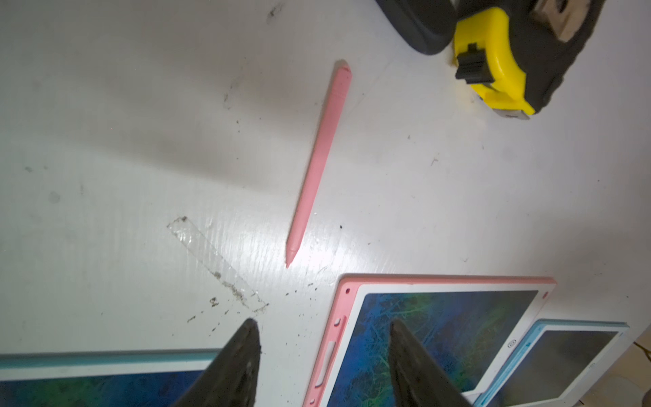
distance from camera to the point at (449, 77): 5.6 inches
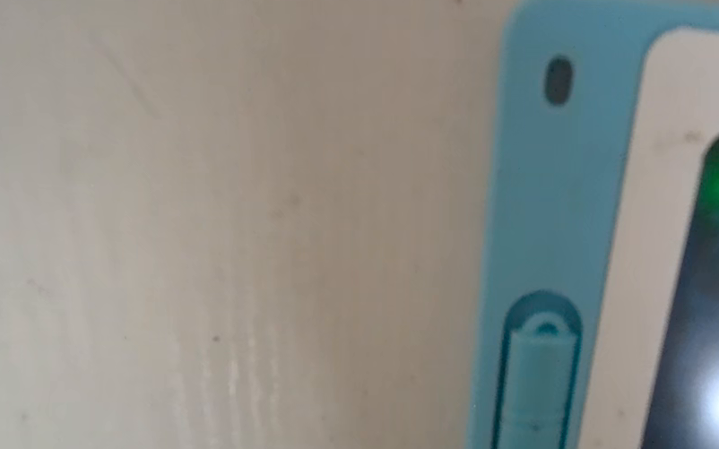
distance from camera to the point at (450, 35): 2.8 inches
